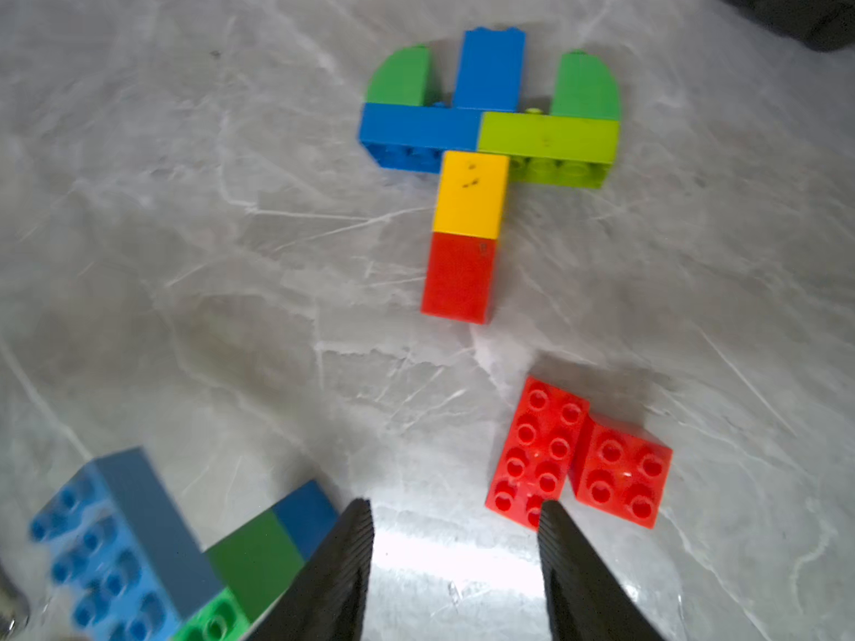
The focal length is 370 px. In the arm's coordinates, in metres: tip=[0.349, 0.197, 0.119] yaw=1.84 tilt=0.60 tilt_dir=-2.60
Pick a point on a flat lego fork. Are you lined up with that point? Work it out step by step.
Flat lego fork: at (471, 151)
Going straight down, the gripper lands at: (493, 432)
Offset right in the picture ≈ -0.007 m
Offset up in the picture ≈ 0.133 m
Picture right, in the arm's axes = (cos(yaw), sin(yaw)) = (cos(1.84), sin(1.84)) = (-0.266, 0.964)
Picture up, in the arm's axes = (-sin(yaw), cos(yaw)) = (-0.964, -0.266)
Move = offset right × picture right + offset up × picture up = -0.007 × (-0.266, 0.964) + 0.133 × (-0.964, -0.266) = (-0.126, -0.042) m
Goal = tip + move = (0.349, 0.197) + (-0.126, -0.042) = (0.223, 0.155) m
Length of the move = √((-0.126)² + (-0.042)²) = 0.133 m
Lined up (within 0.02 m)? 0.133 ≥ 0.02, so no
